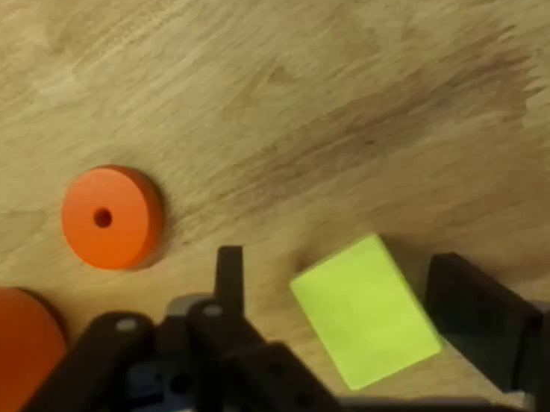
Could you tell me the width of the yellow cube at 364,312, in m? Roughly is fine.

Looks like 0.03m.

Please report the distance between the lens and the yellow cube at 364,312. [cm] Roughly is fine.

Roughly 15cm from the viewpoint.

